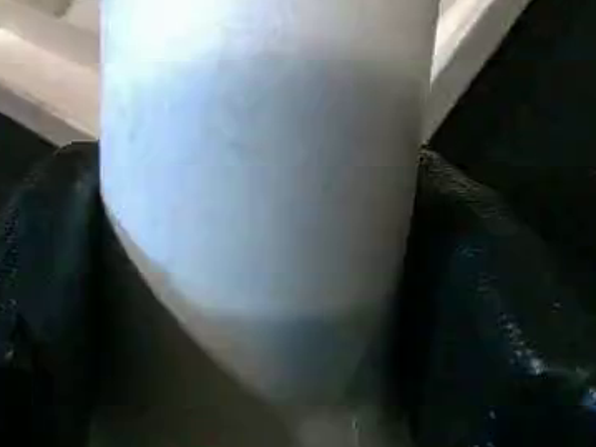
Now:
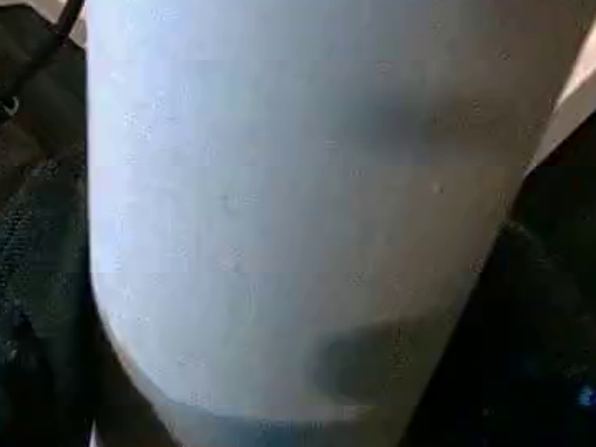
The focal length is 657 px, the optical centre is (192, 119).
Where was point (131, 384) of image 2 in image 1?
on the gripper
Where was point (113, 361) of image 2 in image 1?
on the gripper
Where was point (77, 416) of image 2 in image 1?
on the gripper
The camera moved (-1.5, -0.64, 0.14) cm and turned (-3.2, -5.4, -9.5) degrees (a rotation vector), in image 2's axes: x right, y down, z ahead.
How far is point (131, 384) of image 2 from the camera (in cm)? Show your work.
Match in image 1: it moves with the camera, so can't triangulate
Depth by eye ≈ 7.2 cm
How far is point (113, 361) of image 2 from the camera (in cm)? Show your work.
Match in image 1: it moves with the camera, so can't triangulate
Depth by eye ≈ 7.2 cm
